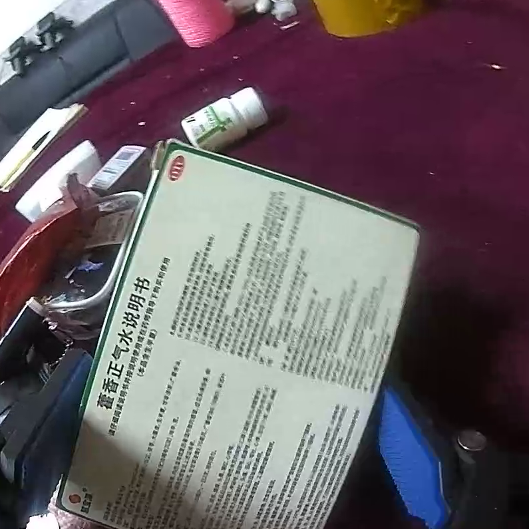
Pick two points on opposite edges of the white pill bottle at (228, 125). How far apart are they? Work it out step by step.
Physical size ~ 3.5 cm
Edge pixels: (215, 102), (238, 142)
Apparent size = sqrt((238 - 215)**2 + (142 - 102)**2) = 46 px
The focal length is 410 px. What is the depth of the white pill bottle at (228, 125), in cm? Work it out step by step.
Depth = focal length * physical size / apparent size = 410 * 3.5 / 46 = 31.2 cm
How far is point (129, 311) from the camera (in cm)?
9.9
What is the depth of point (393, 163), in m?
0.214
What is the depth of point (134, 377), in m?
0.096
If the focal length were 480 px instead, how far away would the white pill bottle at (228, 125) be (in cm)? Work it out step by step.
Depth = focal length * physical size / apparent size = 480 * 3.5 / 46 = 36.5 cm
